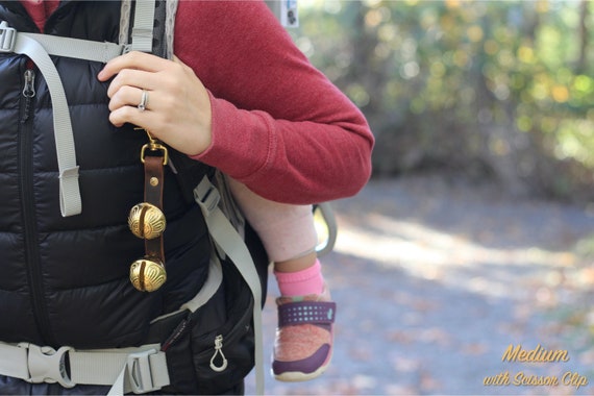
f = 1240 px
* **the brass clip width (real):** 2.3 centimetres
* **object length the plastic buckle at [47, 365]:** 6.4 centimetres
* **the purple and pink shoe real width:** 6.5 centimetres
* **the brass bell at [146, 221] breadth:** 3.4 centimetres
